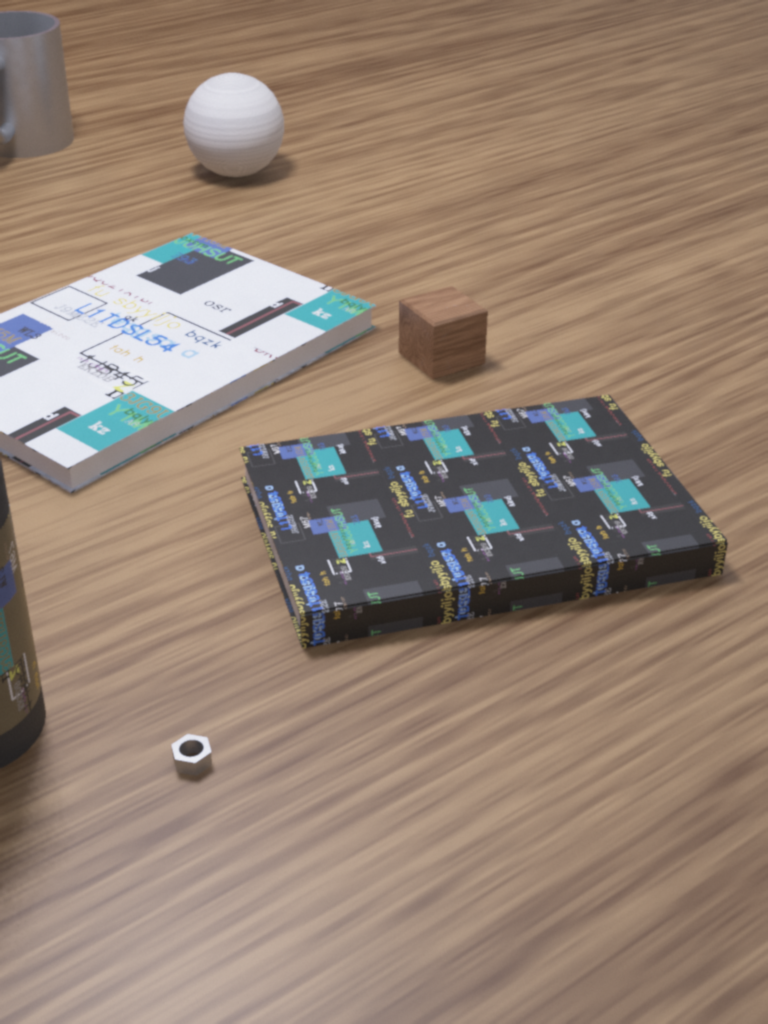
Input: How far off is the block located at <442, 332> from whoever took this picture? Answer in a sentence.
Output: The camera is separated from the block located at <442, 332> by 72.0 cm.
Input: The ball located at <233, 125> is how far from the camera? Tell me briefly.
Output: The ball located at <233, 125> sits 91.3 cm from the camera.
Input: Checking: how far is the book located at <471, 518> from my camera right now? Answer in a sentence.
Output: The book located at <471, 518> has a depth from the camera of 60.3 cm.
Input: Is the surface at <63, 64> nearer to the camera than the surface at <93, 912>, or the other way round? Answer in a sentence.
Output: The nearer to the camera, of the surface at <93, 912> and the surface at <63, 64>, is the surface at <93, 912>.
Input: Find the distance between the surface at <343, 140> and the camera. Answer in a sentence.
Output: Relative to the camera, the surface at <343, 140> sits at a depth of 101.7 cm.
Input: Give the depth of the surface at <268, 245> relative to the camera. Answer in a sentence.
Output: Along the camera's viewing axis, the surface at <268, 245> is 86.9 cm out.
